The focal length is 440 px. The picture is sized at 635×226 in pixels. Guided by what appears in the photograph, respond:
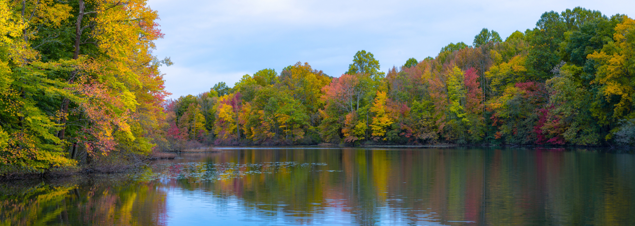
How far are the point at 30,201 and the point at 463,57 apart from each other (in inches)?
2863

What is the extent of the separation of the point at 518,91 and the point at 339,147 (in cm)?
2556

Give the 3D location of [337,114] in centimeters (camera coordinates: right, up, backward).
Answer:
(360, -28, -7925)

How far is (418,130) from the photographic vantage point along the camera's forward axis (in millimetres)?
70000

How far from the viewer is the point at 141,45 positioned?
21.2 m

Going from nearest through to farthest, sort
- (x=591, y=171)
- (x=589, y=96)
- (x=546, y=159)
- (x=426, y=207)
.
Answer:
(x=426, y=207) → (x=591, y=171) → (x=546, y=159) → (x=589, y=96)

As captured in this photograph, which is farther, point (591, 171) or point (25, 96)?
point (591, 171)

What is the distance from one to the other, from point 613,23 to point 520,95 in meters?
14.8

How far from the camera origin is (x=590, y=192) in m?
14.8

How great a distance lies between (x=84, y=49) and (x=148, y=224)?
14.6 metres

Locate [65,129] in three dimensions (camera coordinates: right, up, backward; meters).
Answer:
(-11.76, -0.77, -20.72)

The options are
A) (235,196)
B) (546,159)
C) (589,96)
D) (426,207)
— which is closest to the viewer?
(426,207)

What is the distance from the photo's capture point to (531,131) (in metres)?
57.3

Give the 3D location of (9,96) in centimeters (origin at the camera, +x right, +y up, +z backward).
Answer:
(-1203, 65, -1738)

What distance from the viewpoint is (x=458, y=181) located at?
60.7 ft

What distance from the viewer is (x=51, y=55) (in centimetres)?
2042

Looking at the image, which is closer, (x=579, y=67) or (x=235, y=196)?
(x=235, y=196)

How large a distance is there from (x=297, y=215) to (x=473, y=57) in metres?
69.7

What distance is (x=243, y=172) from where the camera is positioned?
77.9ft

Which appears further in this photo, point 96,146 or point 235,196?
point 96,146

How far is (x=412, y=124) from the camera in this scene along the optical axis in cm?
7019

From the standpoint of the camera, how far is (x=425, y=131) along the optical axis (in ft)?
227

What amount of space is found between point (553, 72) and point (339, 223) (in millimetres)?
50583
